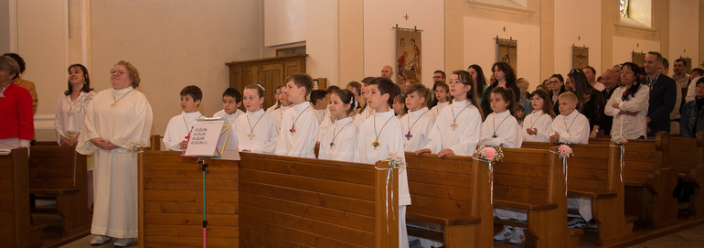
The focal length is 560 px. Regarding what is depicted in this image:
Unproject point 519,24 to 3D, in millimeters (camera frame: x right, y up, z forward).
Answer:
(4133, 2455, 13906)

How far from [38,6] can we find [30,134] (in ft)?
12.9

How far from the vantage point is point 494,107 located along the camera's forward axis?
5.86 metres

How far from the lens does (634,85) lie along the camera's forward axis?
711 cm

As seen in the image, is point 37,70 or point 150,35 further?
point 150,35

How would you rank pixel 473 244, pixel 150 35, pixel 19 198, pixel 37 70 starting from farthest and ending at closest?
1. pixel 150 35
2. pixel 37 70
3. pixel 19 198
4. pixel 473 244

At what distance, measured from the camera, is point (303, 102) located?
16.4ft

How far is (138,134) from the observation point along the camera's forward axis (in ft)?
18.1

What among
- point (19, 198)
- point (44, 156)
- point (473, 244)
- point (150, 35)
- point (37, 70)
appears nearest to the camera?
point (473, 244)

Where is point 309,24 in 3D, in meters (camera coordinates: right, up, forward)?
(-0.87, 2.03, 11.52)

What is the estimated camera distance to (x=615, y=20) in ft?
51.7

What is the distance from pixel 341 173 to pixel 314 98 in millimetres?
4156

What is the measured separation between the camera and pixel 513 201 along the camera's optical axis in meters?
4.82

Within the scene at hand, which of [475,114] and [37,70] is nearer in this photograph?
[475,114]

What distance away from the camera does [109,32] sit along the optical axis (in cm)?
1140

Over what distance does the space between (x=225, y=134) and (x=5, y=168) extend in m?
2.25

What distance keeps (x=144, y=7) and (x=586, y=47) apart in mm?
11100

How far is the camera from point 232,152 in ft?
14.5

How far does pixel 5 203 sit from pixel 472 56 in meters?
10.1

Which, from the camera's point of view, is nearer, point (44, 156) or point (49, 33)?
point (44, 156)

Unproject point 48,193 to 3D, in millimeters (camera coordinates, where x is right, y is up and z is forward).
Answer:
(-3069, -703, 5715)

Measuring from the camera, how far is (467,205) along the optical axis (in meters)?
4.31

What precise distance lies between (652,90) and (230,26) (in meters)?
9.01
